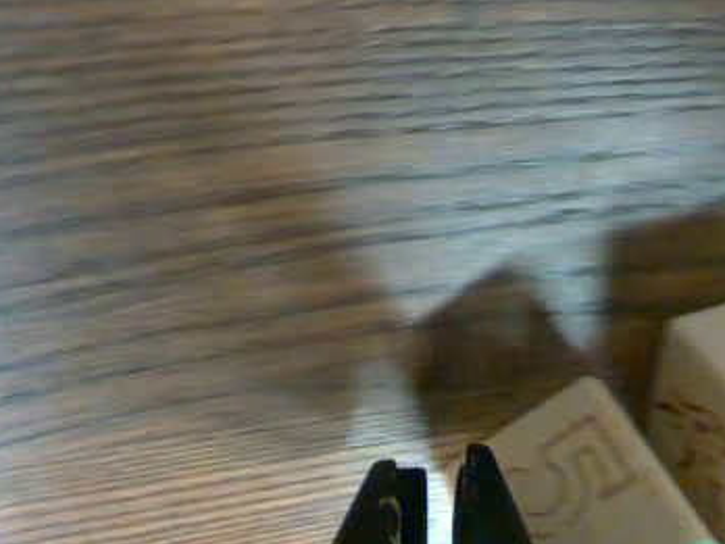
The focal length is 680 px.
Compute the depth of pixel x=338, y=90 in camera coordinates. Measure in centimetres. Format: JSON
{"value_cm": 7.1}
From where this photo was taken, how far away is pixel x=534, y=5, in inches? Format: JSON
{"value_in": 2.7}
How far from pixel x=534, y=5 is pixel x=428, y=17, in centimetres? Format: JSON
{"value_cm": 1.2}
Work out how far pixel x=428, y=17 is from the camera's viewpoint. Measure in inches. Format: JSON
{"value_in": 2.7}
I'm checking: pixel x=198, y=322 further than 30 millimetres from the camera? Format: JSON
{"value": true}
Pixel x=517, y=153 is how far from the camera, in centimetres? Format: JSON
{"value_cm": 8.0}
